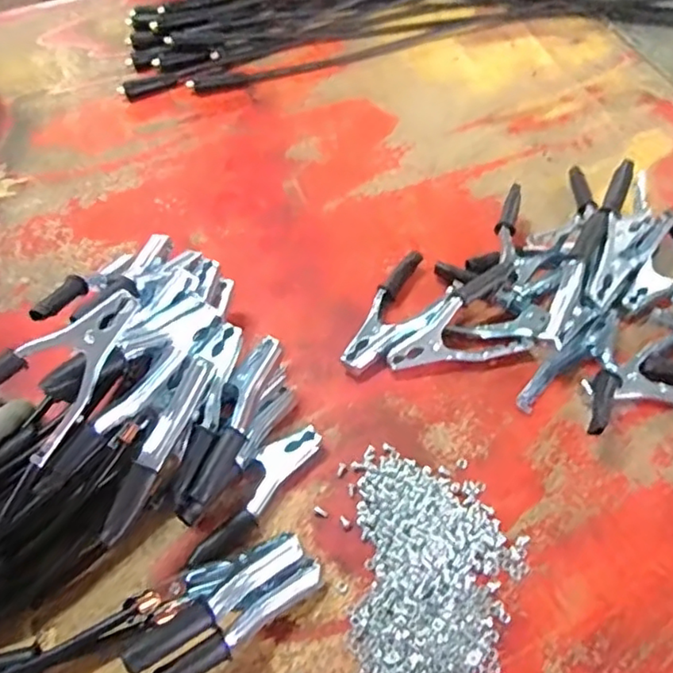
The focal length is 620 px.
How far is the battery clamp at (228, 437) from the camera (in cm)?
50.7
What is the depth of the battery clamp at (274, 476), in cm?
52.0
